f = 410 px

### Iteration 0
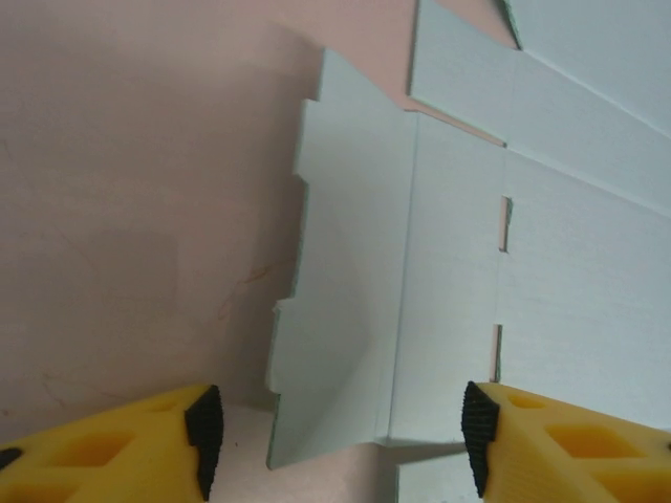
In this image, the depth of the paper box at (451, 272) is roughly 131 millimeters.

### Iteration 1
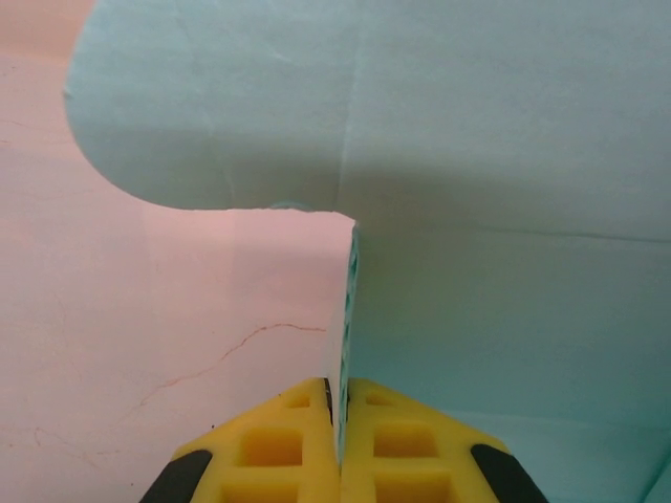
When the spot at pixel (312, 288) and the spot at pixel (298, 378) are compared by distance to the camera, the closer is the spot at pixel (298, 378).
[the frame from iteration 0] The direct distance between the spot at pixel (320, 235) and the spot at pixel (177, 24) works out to 60 millimeters.
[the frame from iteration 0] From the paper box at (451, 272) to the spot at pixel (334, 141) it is 55 millimeters.
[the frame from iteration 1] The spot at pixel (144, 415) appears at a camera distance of 162 millimeters.
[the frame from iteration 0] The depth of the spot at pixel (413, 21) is 129 millimeters.
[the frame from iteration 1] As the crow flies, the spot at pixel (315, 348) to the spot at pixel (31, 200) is 191 millimeters.
